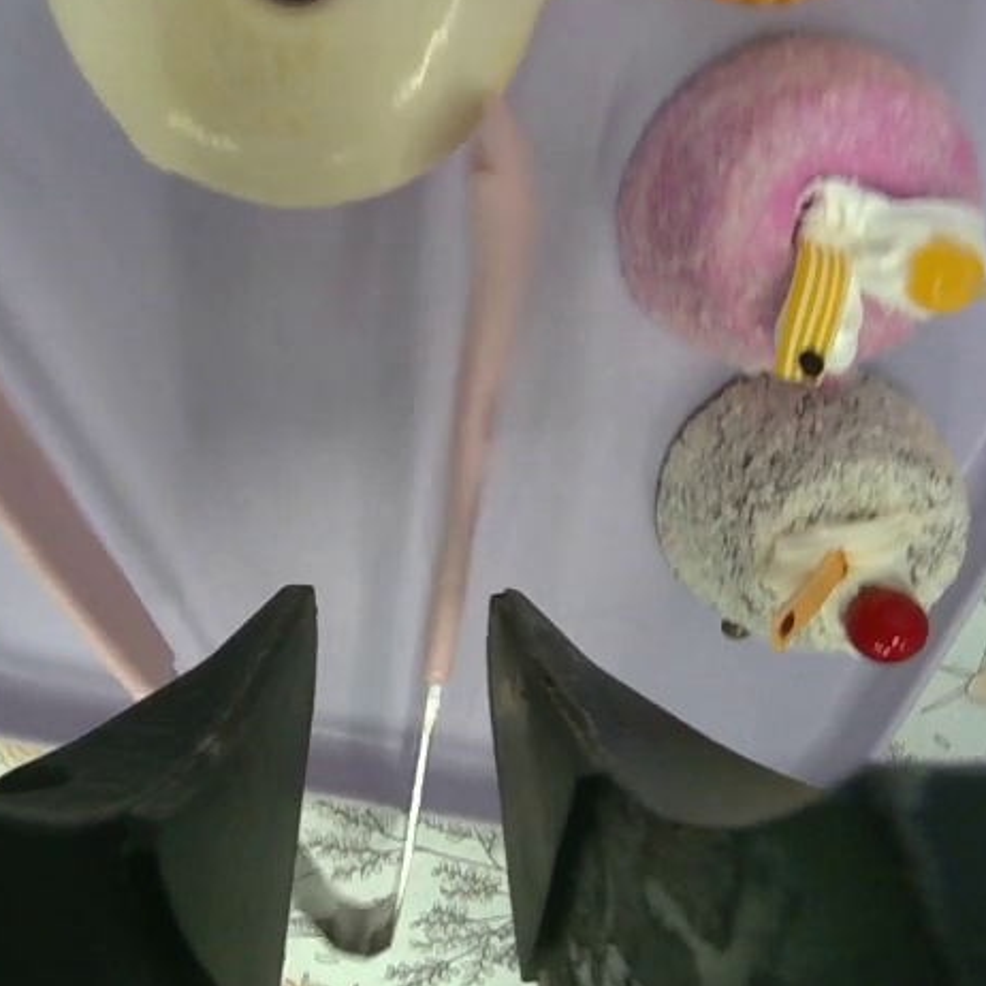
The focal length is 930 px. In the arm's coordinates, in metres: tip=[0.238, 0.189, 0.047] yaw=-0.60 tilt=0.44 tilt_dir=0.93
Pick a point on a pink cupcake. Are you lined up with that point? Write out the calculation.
Pink cupcake: pixel (807, 109)
Spot straight below the gripper: (398, 497)
Offset right in the image ~ 0.059 m
Offset up in the image ~ 0.073 m
Image right, in the arm's axes = (cos(yaw), sin(yaw)) = (cos(-0.60), sin(-0.60)) = (0.825, -0.565)
Image up, in the arm's axes = (-sin(yaw), cos(yaw)) = (0.565, 0.825)
Move = offset right * image right + offset up * image up = 0.059 * (0.825, -0.565) + 0.073 * (0.565, 0.825) = (0.090, 0.027) m
New position = tip + move = (0.238, 0.189) + (0.090, 0.027) = (0.328, 0.216) m
Distance to move = sqrt(0.090**2 + 0.027**2) = 0.094 m
Lined up (within 0.02 m)? 0.094 >= 0.02, so no
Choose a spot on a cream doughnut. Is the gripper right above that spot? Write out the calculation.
Cream doughnut: pixel (807, 472)
Spot straight below the gripper: (398, 497)
Offset right in the image ~ 0.069 m
Offset up in the image ~ 0.016 m
Image right, in the arm's axes = (cos(yaw), sin(yaw)) = (cos(-0.60), sin(-0.60)) = (0.825, -0.565)
Image up, in the arm's axes = (-sin(yaw), cos(yaw)) = (0.565, 0.825)
Move = offset right * image right + offset up * image up = 0.069 * (0.825, -0.565) + 0.016 * (0.565, 0.825) = (0.066, -0.026) m
New position = tip + move = (0.238, 0.189) + (0.066, -0.026) = (0.304, 0.163) m
Distance to move = sqrt(0.066**2 + (-0.026)**2) = 0.071 m
Lined up (within 0.02 m)? 0.071 >= 0.02, so no
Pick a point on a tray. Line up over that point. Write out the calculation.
Tray: pixel (218, 338)
Spot straight below the gripper: (398, 497)
Offset right in the image ~ -0.034 m
Offset up in the image ~ 0.034 m
Image right, in the arm's axes = (cos(yaw), sin(yaw)) = (cos(-0.60), sin(-0.60)) = (0.825, -0.565)
Image up, in the arm's axes = (-sin(yaw), cos(yaw)) = (0.565, 0.825)
Move = offset right * image right + offset up * image up = -0.034 * (0.825, -0.565) + 0.034 * (0.565, 0.825) = (-0.009, 0.047) m
New position = tip + move = (0.238, 0.189) + (-0.009, 0.047) = (0.229, 0.236) m
Distance to move = sqrt((-0.009)**2 + 0.047**2) = 0.048 m
Already lined up (within 0.02 m)? 0.048 >= 0.02, so no
